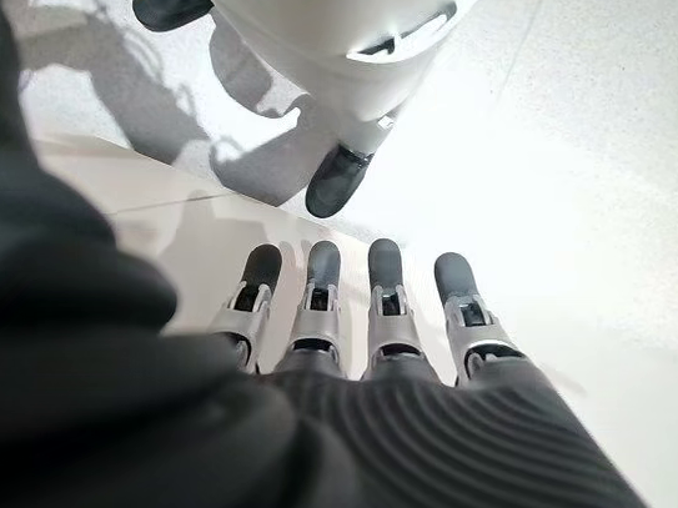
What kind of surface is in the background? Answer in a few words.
A pale, brightly lit surface
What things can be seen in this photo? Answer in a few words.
Robot hand with grey fingers, white object with black tips, shadows
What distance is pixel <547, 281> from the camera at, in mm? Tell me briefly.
610 millimeters.
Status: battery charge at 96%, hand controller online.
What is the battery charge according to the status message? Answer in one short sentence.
The battery charge is 96%.
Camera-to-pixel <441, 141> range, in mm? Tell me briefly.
562 millimeters, roughly.
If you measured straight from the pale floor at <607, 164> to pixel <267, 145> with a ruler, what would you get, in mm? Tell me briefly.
Approximately 485 millimeters.
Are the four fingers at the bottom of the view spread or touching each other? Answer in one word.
Spread
